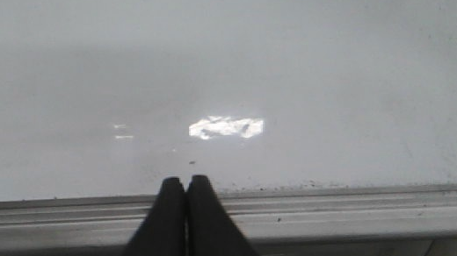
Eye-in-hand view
(1) To have my jaws aim straight at the board located at (182, 39), which way in my camera view: up or down?
Solution: Up.
(2) Would a 3.6 cm advance of the TCP along its approach vector fall short of the board located at (182, 39)? Return a boolean.
Solution: True
